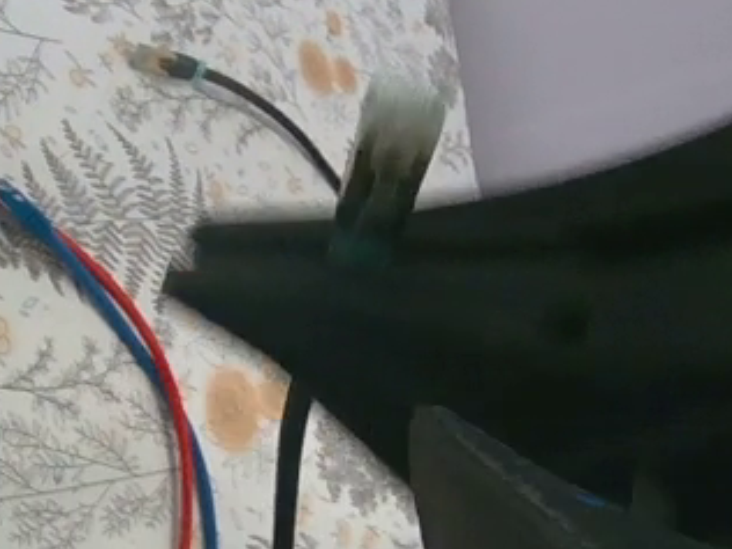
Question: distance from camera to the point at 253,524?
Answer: 47.5 centimetres

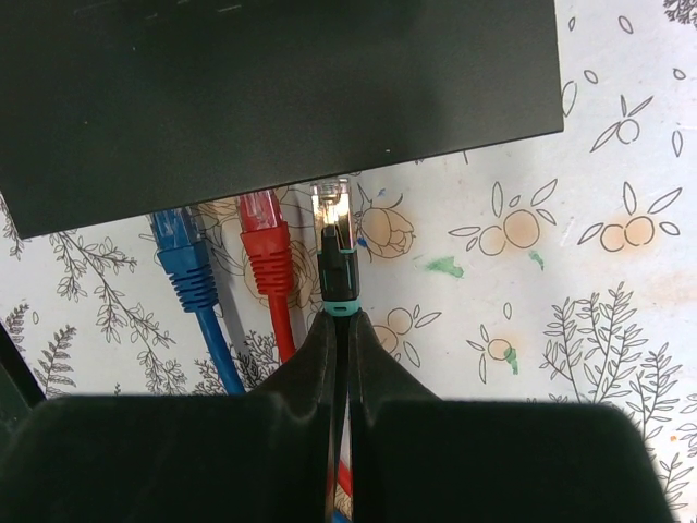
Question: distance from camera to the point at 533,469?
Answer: 3.1 centimetres

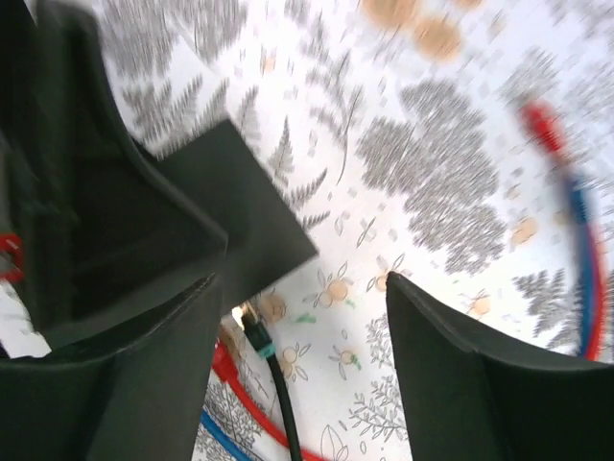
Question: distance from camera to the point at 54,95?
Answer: 9.1 centimetres

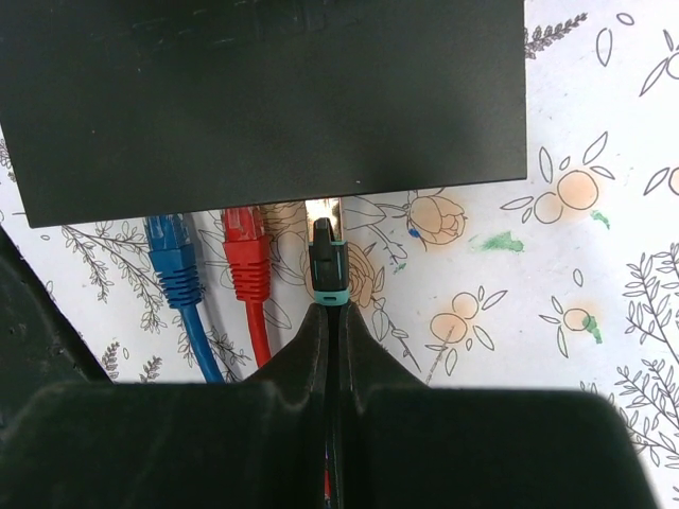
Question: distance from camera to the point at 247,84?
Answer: 11.4 centimetres

